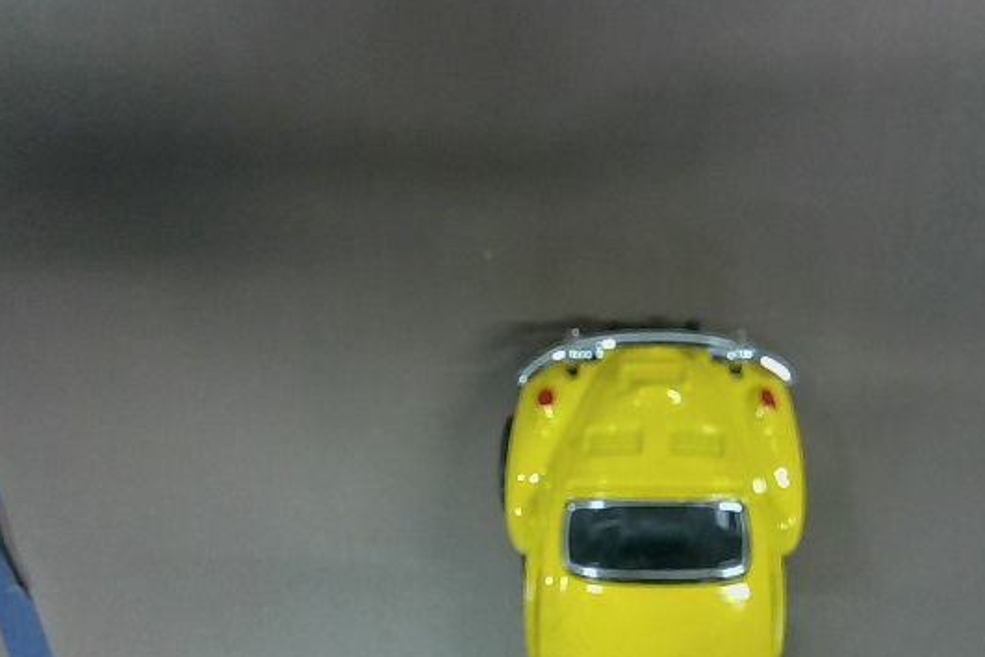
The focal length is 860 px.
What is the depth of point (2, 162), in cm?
13.6
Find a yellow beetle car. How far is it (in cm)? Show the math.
Position in the image: (653, 483)
Edges: (525, 595), (783, 595)
Size in the image = 783 - 525 = 258 px
Physical size ≈ 4.0 cm
Distance = focal length × physical size / size in the image = 860 × 4.0 / 258 = 13.3 cm
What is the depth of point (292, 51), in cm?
12.5
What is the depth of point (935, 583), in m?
0.160
